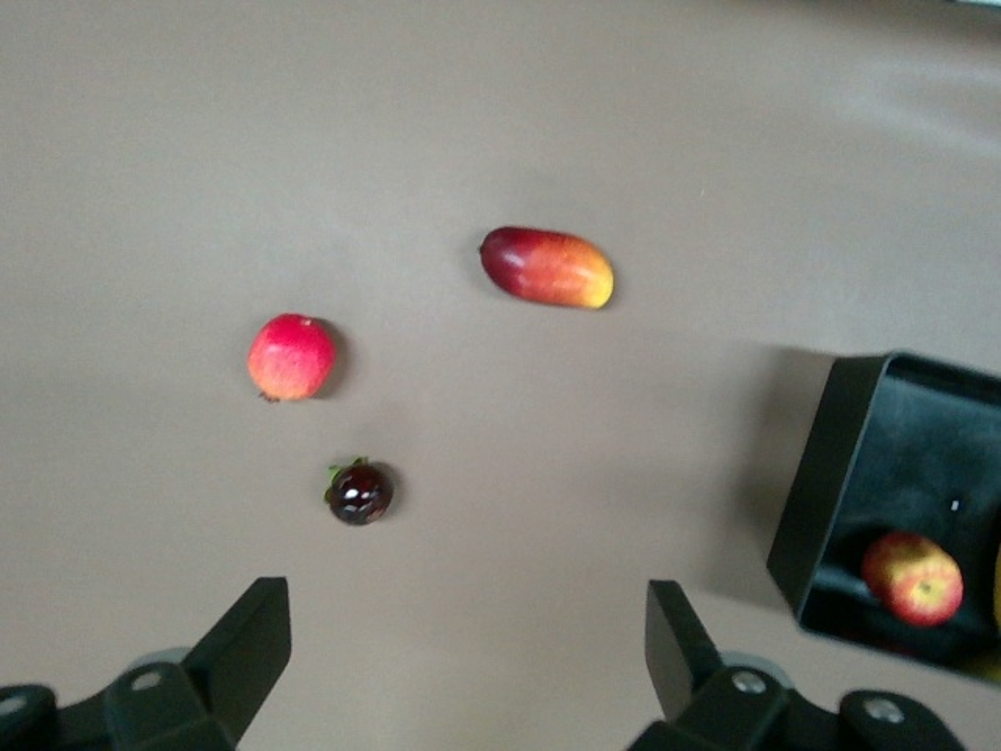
1. Tell me how far into the scene the apple near (915, 578) sits, measured from the camera. Use a full sentence.
The photo places the apple near (915, 578) at a depth of 20.2 in.
2. Would the dark fruit near (362, 493) go between two walls 4 in apart? Reply YES or NO.
YES
3. If I'm looking through this camera, how far away is the dark fruit near (362, 493)? Use a full sentence.
Seen from the camera, the dark fruit near (362, 493) lies at a depth of 22.2 in.
